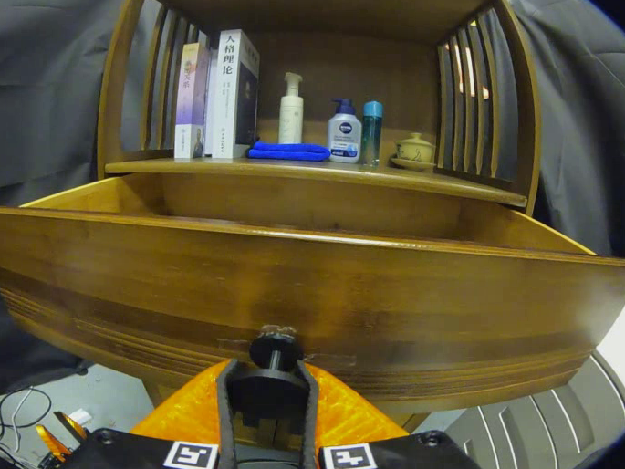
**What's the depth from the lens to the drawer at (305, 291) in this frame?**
14.1cm

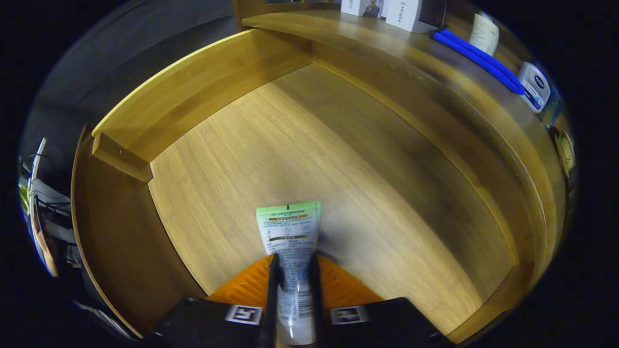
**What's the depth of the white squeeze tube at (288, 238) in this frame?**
13.6cm

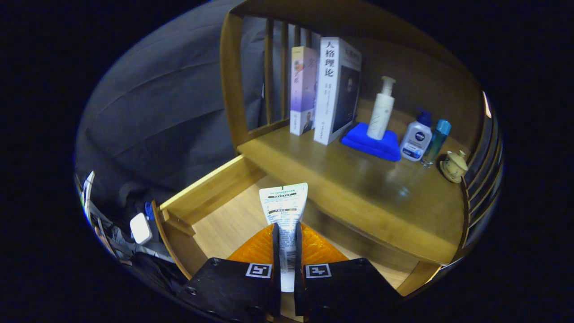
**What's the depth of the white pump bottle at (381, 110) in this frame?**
25.0cm

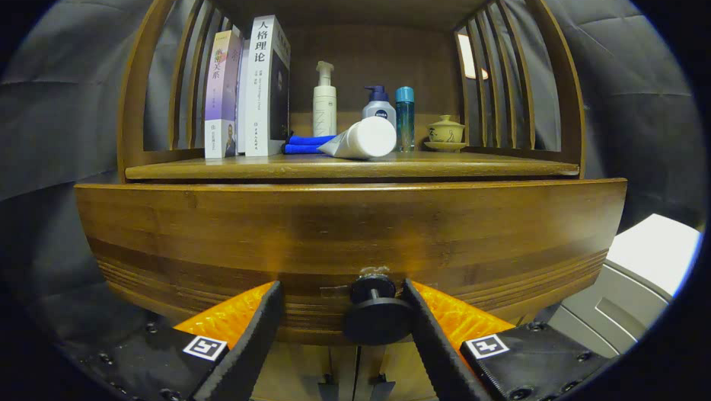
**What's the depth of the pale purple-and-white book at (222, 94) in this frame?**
28.6cm

